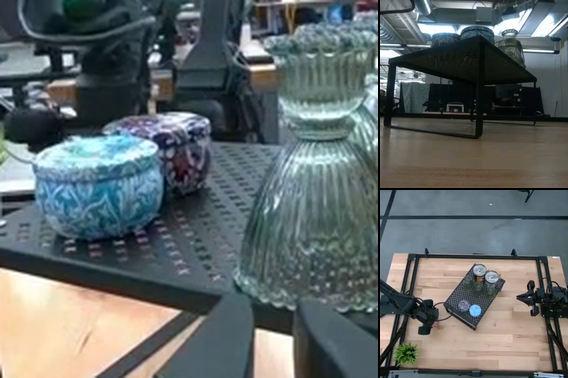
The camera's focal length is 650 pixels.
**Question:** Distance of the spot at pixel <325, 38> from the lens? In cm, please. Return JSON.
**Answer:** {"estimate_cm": 23.0}

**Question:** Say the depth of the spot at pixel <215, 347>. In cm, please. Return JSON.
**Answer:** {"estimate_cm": 8.3}

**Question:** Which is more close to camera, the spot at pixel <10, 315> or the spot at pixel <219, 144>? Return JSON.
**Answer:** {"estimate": "spot at pixel <219, 144>"}

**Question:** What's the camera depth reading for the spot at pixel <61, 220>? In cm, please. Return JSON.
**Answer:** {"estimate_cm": 30.8}

